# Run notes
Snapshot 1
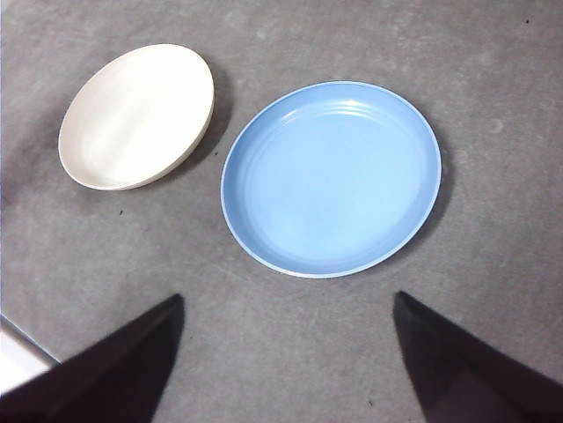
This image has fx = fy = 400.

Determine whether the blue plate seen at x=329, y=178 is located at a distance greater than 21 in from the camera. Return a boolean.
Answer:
False
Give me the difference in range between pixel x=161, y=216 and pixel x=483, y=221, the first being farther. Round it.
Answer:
4 in farther.
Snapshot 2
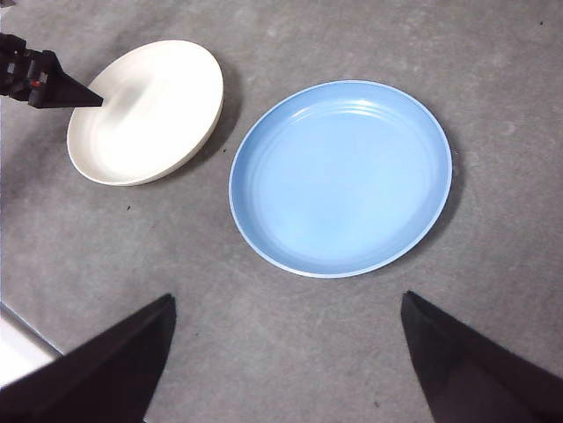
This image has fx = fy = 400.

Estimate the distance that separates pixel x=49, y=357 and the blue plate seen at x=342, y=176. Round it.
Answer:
Best guess: 13 in.
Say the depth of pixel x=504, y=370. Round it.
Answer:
Looks like 3 in.
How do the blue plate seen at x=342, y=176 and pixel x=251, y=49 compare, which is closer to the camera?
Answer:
The blue plate seen at x=342, y=176 is closest.
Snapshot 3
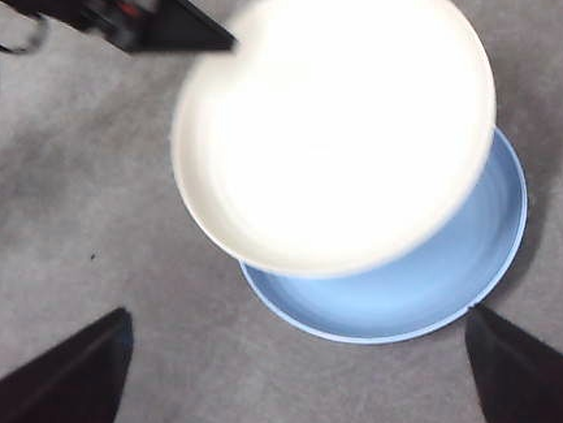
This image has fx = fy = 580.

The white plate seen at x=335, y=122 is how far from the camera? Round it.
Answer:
14 in or so.
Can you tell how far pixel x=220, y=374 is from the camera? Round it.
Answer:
It's 16 in away.
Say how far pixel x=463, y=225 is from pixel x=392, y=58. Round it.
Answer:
The distance is about 5 in.
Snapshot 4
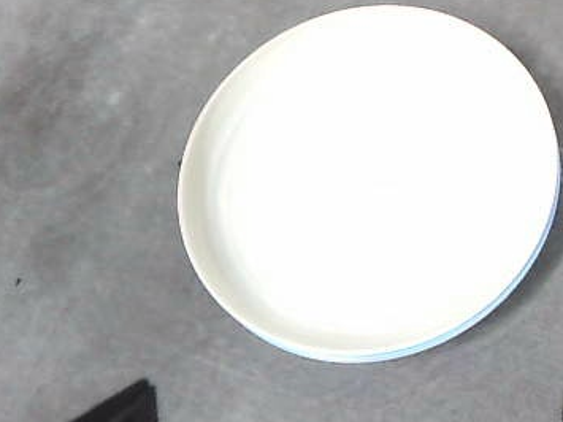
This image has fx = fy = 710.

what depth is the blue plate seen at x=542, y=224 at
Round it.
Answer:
The blue plate seen at x=542, y=224 sits about 13 in away.
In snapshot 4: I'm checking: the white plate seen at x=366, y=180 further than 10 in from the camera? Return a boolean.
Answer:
True
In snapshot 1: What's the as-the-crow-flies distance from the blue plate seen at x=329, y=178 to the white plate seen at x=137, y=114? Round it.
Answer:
Roughly 10 in.
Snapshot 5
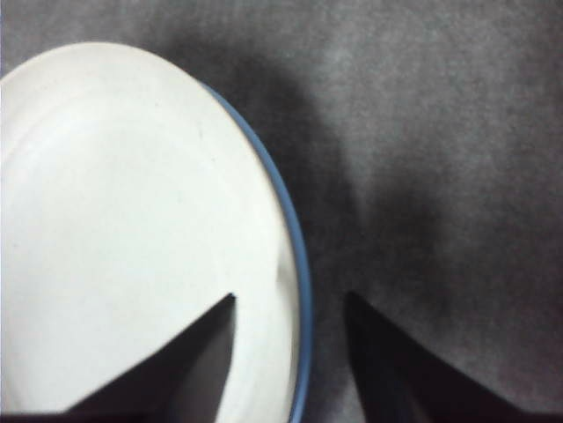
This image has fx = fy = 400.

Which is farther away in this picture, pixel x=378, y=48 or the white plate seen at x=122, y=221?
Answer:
Probably the white plate seen at x=122, y=221.
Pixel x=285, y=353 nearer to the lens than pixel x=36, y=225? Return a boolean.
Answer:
True
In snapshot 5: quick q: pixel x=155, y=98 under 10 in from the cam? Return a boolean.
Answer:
True
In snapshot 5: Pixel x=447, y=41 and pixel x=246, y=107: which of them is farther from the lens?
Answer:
Farther: pixel x=246, y=107
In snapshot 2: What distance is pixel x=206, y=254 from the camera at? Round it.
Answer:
Estimated at 15 in.
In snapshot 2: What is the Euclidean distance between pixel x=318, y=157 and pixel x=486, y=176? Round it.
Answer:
Roughly 6 in.
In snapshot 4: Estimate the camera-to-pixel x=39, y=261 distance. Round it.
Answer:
18 in.
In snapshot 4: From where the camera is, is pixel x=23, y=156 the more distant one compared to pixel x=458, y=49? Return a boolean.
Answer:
True
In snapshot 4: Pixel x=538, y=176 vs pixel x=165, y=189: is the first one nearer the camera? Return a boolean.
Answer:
True
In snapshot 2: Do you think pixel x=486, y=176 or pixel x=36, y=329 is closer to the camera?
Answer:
It's pixel x=486, y=176.
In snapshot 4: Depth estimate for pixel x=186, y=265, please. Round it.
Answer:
That's 17 in.
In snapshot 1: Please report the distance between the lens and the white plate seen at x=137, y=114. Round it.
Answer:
Approximately 19 in.
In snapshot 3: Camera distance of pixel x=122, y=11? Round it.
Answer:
Around 13 in.
